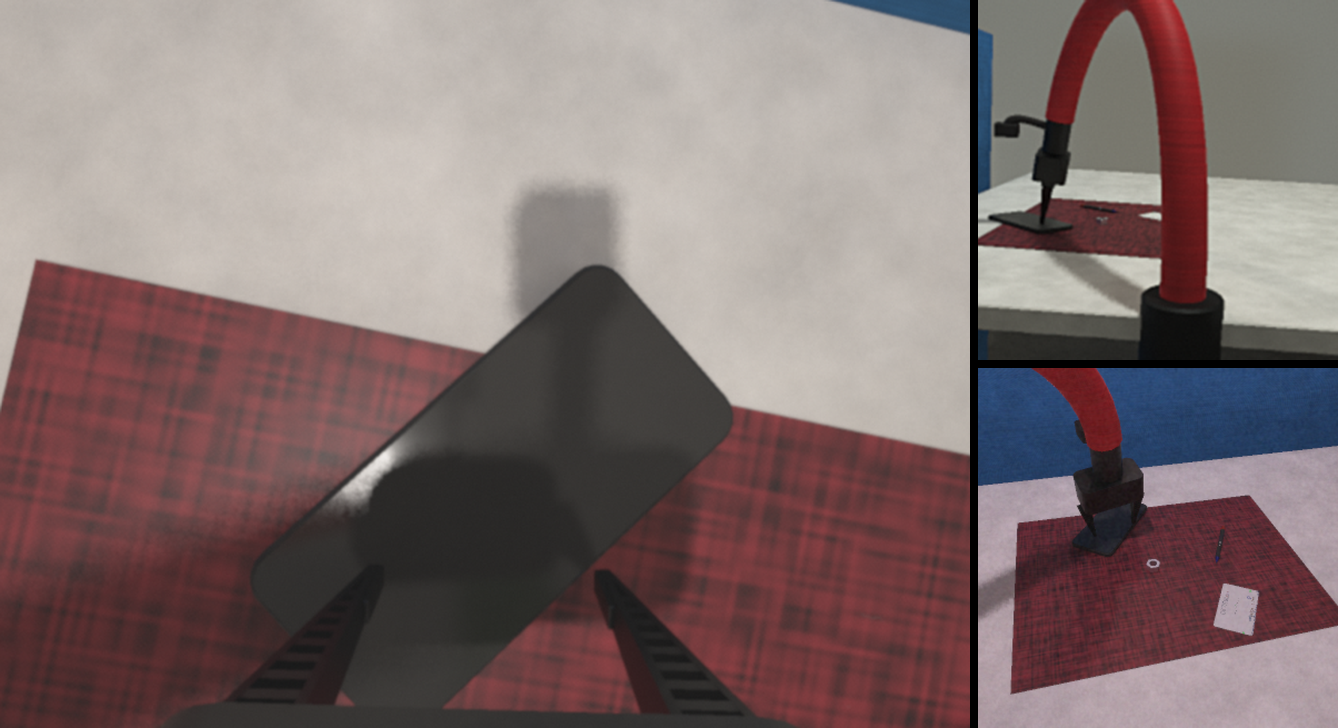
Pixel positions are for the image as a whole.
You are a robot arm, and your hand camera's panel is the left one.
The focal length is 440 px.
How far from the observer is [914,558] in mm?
162

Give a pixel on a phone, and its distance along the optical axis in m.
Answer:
[500, 492], 0.144 m

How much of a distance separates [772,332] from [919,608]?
0.379 ft

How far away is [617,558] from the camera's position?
0.507 ft

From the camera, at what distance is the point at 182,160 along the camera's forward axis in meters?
0.148

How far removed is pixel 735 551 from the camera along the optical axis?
6.20 inches

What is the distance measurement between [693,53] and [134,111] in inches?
7.76

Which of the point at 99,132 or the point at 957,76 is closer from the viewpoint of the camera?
the point at 99,132

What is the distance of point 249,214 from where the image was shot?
14.9cm

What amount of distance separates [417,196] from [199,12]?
96mm

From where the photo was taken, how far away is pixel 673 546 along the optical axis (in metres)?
0.156

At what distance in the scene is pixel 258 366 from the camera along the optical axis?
147mm

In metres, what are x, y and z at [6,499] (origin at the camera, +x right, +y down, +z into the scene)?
(-0.155, 0.044, 0.141)

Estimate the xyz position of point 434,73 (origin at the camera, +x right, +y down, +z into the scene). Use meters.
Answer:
(-0.018, -0.102, 0.155)

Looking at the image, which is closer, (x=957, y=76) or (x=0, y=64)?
(x=0, y=64)

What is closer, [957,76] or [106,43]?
[106,43]

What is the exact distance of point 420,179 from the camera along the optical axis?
15.4 centimetres

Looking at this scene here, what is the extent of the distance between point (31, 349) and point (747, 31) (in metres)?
0.273
